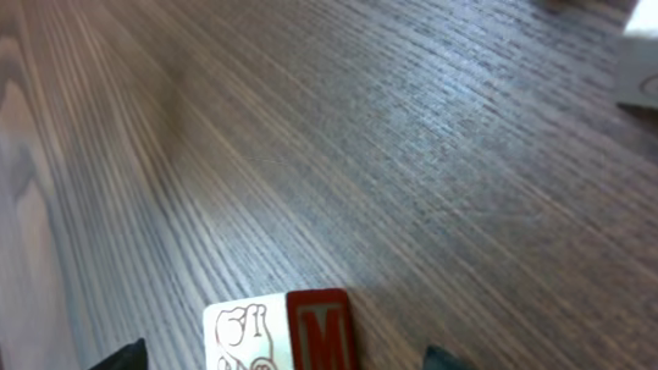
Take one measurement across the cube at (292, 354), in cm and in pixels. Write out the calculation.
Real span ~ 4.1 cm
Endpoints: (207, 367), (353, 346)
Span in the image = sqrt((353 - 207)**2 + (367 - 346)**2) = 148 px
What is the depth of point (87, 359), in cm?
21.1
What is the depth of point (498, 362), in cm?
9.3
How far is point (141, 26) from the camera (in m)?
0.215
